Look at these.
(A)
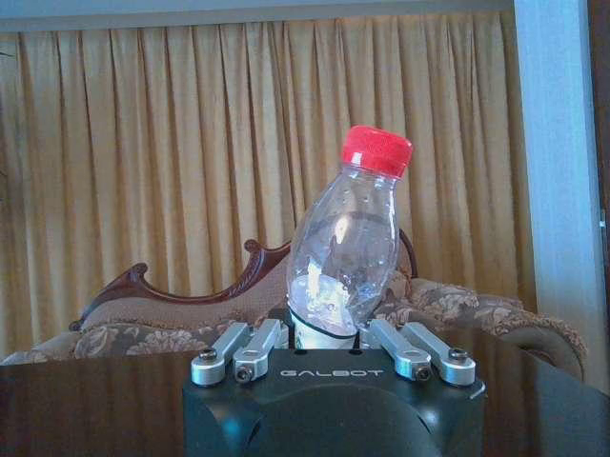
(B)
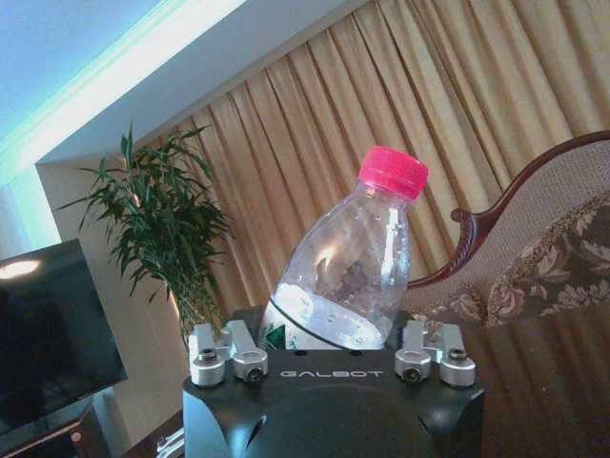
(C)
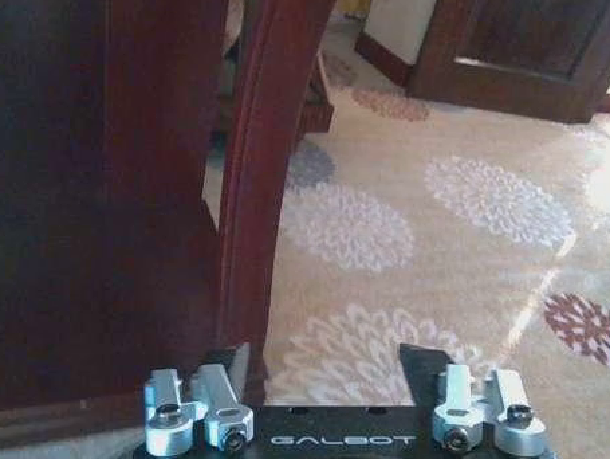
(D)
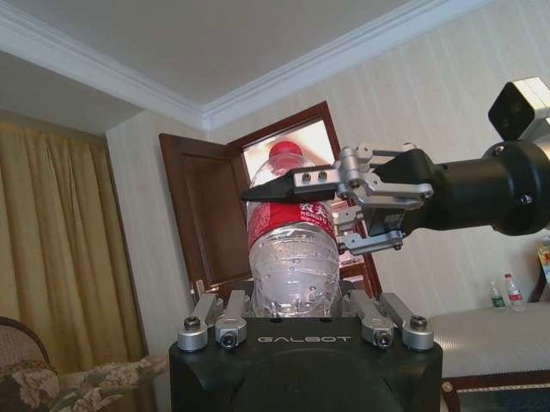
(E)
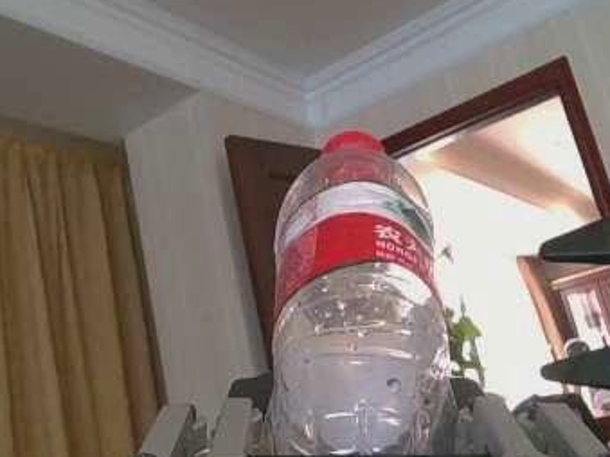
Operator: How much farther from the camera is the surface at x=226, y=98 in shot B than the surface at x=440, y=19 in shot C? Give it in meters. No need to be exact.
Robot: 0.9
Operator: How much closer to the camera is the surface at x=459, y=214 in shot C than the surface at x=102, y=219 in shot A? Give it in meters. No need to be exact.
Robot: 0.9
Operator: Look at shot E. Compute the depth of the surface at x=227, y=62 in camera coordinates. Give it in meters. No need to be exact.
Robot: 2.8
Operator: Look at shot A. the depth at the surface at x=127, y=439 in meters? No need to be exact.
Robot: 0.4
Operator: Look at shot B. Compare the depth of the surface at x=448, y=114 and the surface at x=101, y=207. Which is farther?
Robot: surface at x=101, y=207
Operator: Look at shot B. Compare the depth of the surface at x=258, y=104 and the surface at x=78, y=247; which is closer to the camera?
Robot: surface at x=78, y=247
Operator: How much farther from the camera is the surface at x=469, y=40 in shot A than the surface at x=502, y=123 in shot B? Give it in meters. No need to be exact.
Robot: 0.4
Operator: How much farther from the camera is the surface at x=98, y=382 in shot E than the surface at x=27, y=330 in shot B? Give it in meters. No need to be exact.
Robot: 0.7
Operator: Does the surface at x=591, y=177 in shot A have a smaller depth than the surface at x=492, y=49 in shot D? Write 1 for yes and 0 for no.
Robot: 1
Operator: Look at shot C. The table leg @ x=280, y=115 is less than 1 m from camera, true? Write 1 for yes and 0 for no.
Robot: 1
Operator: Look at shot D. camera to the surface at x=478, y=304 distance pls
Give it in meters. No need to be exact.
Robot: 2.2
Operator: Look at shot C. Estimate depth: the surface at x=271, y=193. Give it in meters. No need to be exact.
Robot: 0.6
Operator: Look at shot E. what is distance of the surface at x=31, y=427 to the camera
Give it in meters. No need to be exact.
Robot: 2.5
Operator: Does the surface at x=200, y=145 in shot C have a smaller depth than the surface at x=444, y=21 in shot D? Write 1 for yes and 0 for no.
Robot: 1
